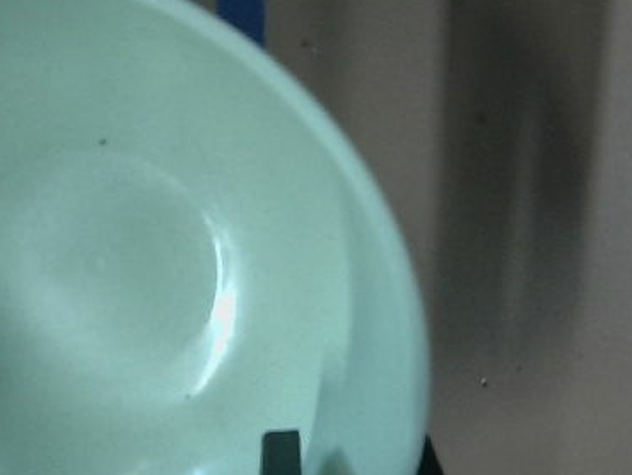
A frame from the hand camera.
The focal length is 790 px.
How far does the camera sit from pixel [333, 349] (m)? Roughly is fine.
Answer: roughly 0.16 m
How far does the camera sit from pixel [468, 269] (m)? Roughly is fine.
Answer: roughly 0.17 m
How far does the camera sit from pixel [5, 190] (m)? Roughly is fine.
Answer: roughly 0.16 m
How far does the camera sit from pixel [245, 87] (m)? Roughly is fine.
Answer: roughly 0.13 m
